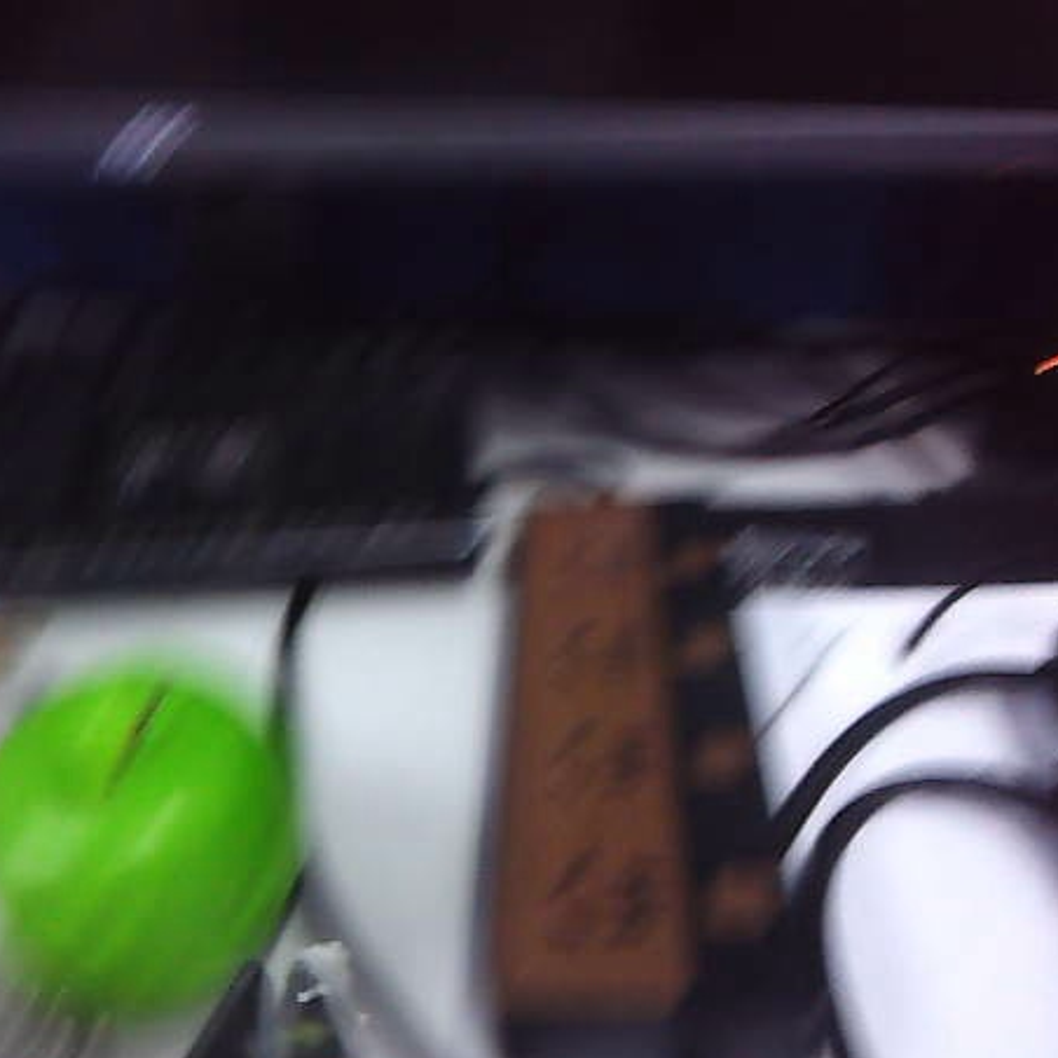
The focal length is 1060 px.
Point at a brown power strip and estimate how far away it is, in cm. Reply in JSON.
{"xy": [637, 949], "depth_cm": 23.2}
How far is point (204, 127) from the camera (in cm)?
36.8
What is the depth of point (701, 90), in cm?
33.8
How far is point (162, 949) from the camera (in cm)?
23.8
